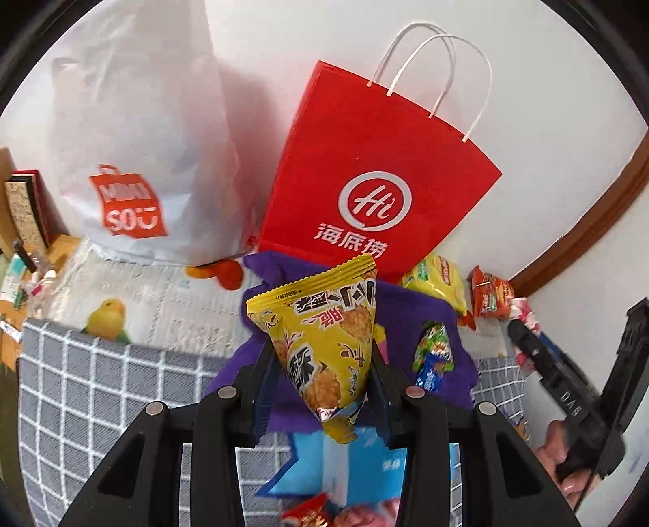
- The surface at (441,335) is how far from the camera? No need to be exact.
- 33 cm
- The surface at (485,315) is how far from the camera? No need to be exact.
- 50 cm
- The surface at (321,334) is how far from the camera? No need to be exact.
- 9 cm
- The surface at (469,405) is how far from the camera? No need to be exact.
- 30 cm
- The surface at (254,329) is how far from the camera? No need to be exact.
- 25 cm
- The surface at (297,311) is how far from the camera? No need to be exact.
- 10 cm
